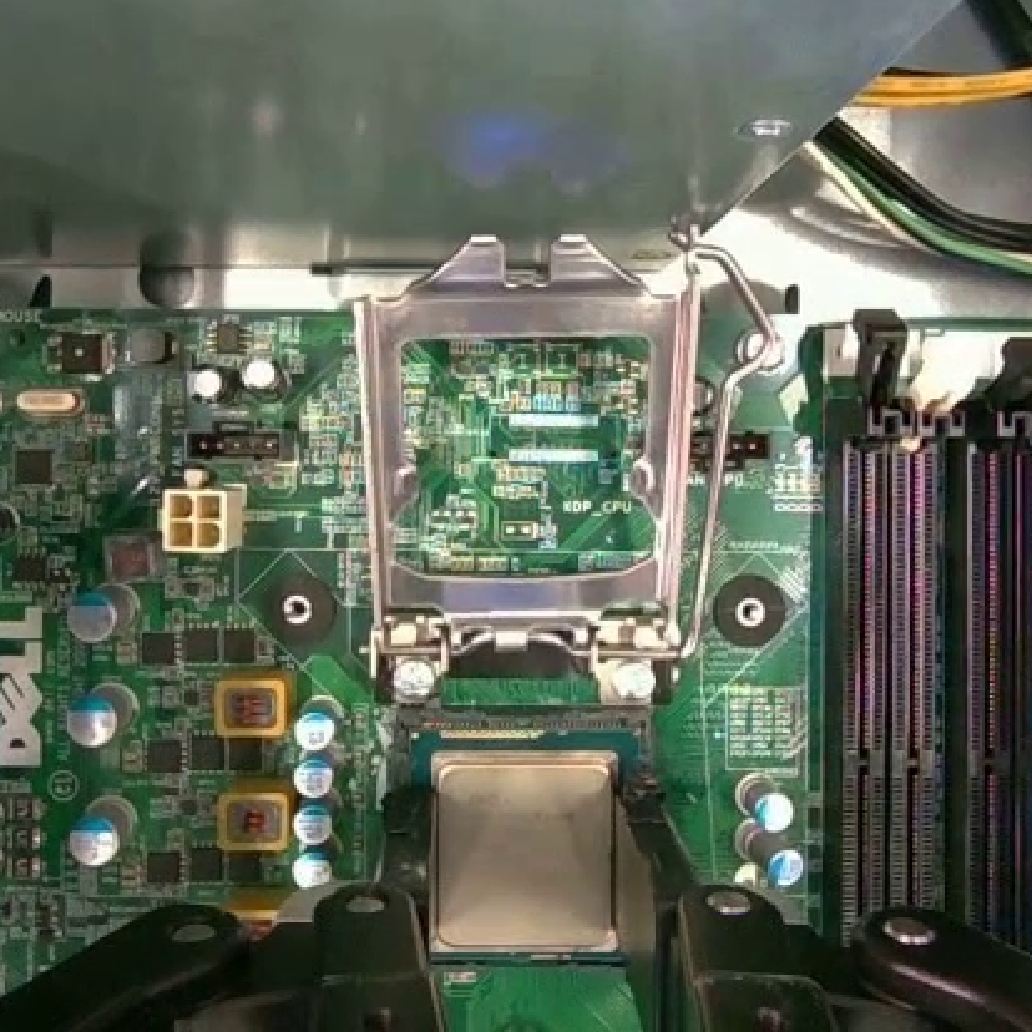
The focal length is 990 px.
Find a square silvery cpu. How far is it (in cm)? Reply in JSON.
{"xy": [524, 848], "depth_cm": 15.4}
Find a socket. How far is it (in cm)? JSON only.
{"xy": [522, 729], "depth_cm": 15.8}
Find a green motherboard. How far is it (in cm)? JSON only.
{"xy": [173, 582], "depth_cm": 16.3}
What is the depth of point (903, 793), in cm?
16.0
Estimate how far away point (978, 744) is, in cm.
15.8
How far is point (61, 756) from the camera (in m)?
0.163
